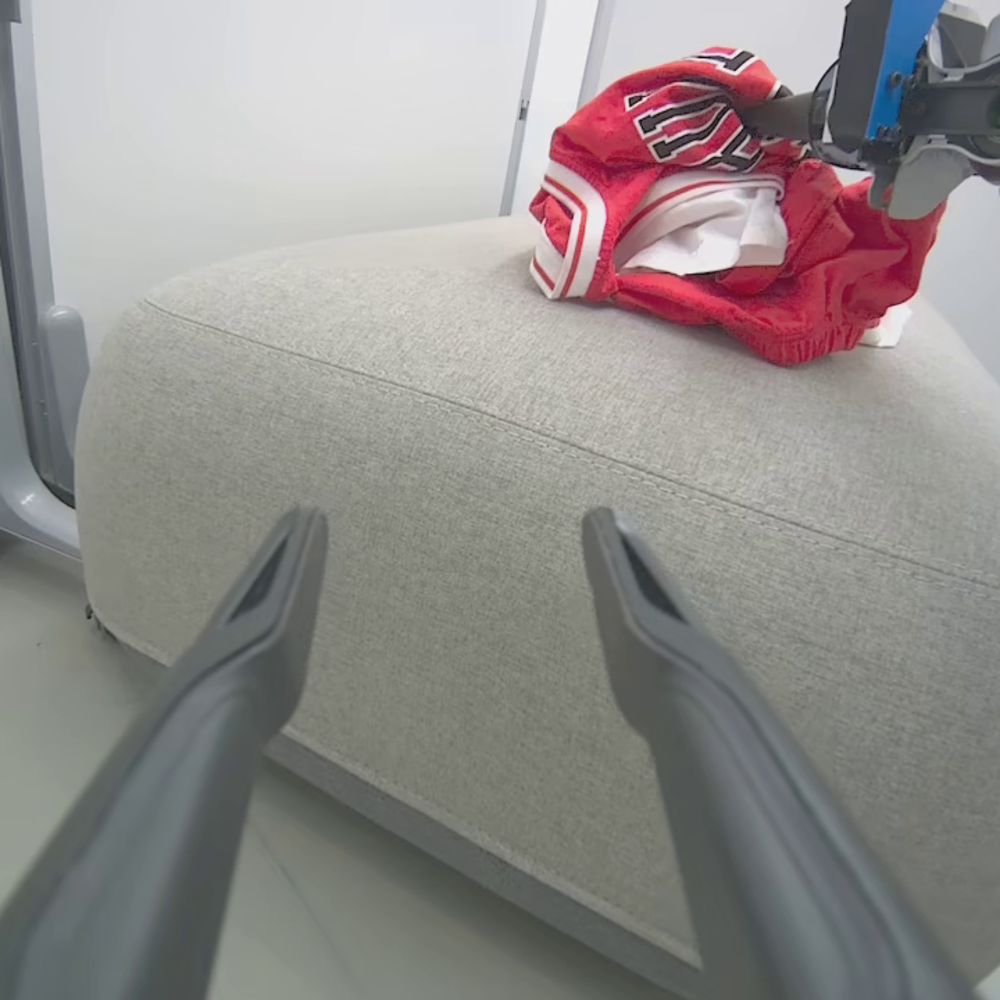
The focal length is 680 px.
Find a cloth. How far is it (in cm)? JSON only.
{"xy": [660, 154], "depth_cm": 35.8}
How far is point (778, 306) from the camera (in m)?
0.336
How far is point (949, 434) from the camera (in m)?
0.304
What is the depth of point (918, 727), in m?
0.238
